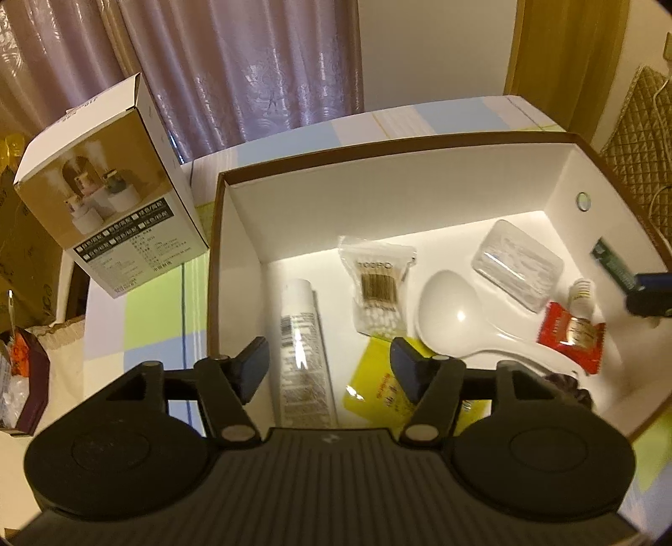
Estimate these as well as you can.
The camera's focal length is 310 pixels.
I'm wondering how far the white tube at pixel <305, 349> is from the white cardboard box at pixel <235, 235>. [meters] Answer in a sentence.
As the crow flies, the white cardboard box at pixel <235, 235> to the white tube at pixel <305, 349> is 0.100m.
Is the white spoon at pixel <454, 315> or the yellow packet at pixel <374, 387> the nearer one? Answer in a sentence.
Of the white spoon at pixel <454, 315> and the yellow packet at pixel <374, 387>, the lower depth value goes to the yellow packet.
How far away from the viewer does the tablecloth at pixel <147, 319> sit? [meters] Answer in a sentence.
The z-distance from the camera to the tablecloth at pixel <147, 319> is 0.278m.
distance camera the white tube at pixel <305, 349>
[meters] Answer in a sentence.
The distance from the camera to the white tube at pixel <305, 349> comes out to 0.230m.
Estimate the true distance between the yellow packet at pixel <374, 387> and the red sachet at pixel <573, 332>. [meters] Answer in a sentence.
Taking depth into account, the yellow packet at pixel <374, 387> and the red sachet at pixel <573, 332> are 0.183m apart.
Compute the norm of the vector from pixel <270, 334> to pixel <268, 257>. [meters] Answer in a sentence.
From pixel <270, 334> to pixel <268, 257> it is 0.077m.
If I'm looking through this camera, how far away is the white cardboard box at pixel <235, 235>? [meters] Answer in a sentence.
The white cardboard box at pixel <235, 235> is at a depth of 0.227m.
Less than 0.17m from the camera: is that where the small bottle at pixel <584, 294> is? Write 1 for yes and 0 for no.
0
